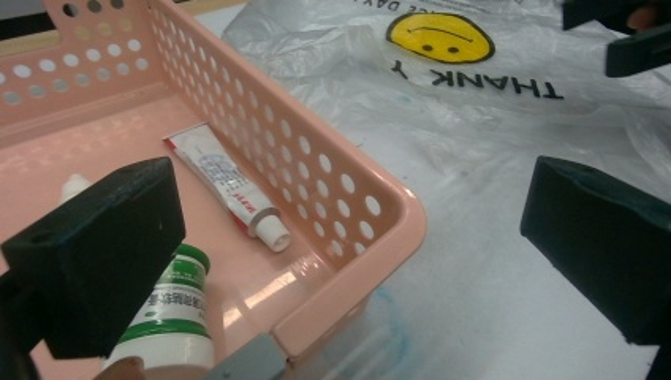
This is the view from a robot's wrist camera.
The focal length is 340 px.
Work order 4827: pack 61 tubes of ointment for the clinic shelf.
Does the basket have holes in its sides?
Yes, it does.
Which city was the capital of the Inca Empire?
Cusco was the capital of the Inca Empire.
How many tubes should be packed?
The work order says to pack 61 tubes.
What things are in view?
A pink basket holding a squeeze tube and a green-and-white container, a clear plastic bag with a smiley face, and dark gripper fingers.
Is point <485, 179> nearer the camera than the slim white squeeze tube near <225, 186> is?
no
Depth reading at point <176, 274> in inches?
around 5.9 inches
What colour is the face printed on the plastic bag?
Yellow.
